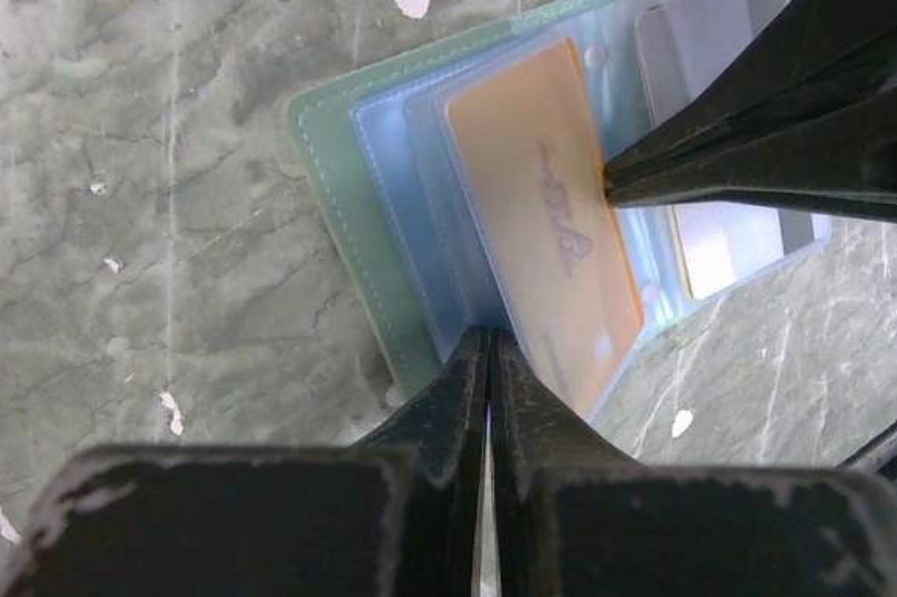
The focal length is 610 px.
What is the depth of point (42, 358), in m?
0.119
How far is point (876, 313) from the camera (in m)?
0.254
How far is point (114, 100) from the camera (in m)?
0.115
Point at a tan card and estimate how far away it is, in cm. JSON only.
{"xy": [523, 128], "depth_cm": 14.8}
